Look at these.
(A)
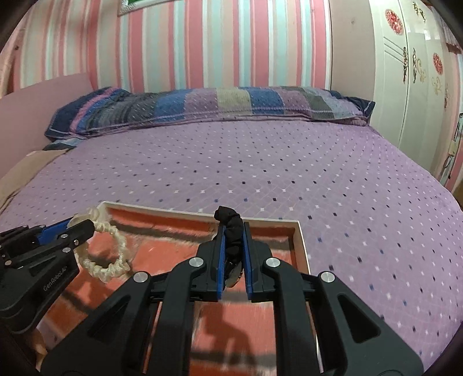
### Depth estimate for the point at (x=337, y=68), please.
107.3 cm

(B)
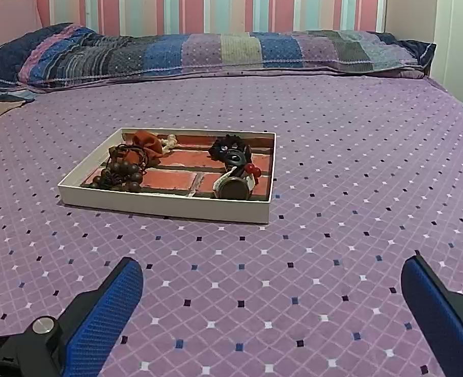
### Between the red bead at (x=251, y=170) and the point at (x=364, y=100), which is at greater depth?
The point at (x=364, y=100)

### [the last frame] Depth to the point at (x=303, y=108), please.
80.5 cm

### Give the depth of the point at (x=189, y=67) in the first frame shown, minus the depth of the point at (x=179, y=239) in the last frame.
81.7 cm

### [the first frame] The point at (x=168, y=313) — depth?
4.3 cm

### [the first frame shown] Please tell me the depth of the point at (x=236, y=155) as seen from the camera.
47.8 cm

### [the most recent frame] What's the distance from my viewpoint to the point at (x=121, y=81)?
119.3 cm

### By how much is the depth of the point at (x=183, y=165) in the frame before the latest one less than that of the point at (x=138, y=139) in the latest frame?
11.0 cm

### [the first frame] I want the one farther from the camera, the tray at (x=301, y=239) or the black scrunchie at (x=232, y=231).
The tray

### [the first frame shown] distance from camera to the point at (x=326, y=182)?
36.4 cm

